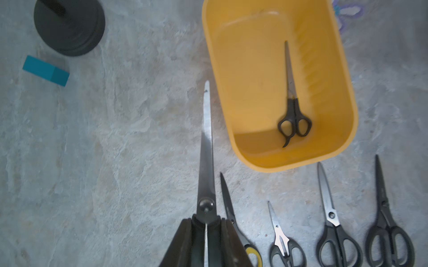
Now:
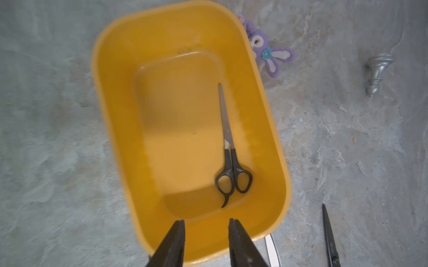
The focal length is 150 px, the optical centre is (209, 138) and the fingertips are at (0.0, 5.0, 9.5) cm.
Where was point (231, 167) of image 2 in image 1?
[293, 113]
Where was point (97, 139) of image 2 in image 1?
[183, 86]
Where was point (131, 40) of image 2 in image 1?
out of view
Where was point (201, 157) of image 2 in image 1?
[266, 104]
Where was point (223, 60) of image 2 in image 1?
[292, 19]
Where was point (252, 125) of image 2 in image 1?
[317, 75]
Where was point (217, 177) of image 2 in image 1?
[280, 122]
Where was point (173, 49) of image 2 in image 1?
[249, 9]
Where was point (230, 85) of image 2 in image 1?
[296, 42]
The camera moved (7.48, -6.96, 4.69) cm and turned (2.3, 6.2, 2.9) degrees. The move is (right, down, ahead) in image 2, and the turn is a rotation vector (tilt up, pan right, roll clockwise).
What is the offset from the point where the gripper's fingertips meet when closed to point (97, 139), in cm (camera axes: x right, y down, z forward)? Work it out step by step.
In image 1: (183, 86)
Lens distortion: small
With the camera's turn undone = (183, 86) rotated by (-2.3, -6.2, -2.9) degrees = (164, 93)
Parallax in x = 164 - 97 = 67 px
Pixels from centre = 164 - 209 = -45 px
Depth = (focal length * move right - pixels from centre * move ahead) / parallax = (150 * 7.48 - (-45) * 4.69) / 67 = (1122 - (-211.05)) / 67 = 1333.05 / 67 = 19.9 cm
Right of the camera = (x - centre x) * depth / focal length = (97 - 209) * 19.9 / 150 = -14.9 cm
Down from the camera = (y - centre y) * depth / focal length = (139 - 138) * 19.9 / 150 = 0.1 cm
From the fingertips = (right, down, depth) - fingertips = (-14.9, 0.1, 19.9) - (0.0, 5.0, 9.5) = (-14.9, -4.9, 10.4) cm
Between the fingers? no
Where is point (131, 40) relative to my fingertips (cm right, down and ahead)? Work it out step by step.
In image 1: out of view, so can't triangulate
Estimated depth ~ 16.6 cm
Right of the camera ~ -8.6 cm
Down from the camera ~ -10.2 cm
From the fingertips = (right, down, depth) - fingertips = (-8.6, -10.2, 16.6) - (0.0, 5.0, 9.5) = (-8.6, -15.2, 7.1) cm
Between the fingers? no
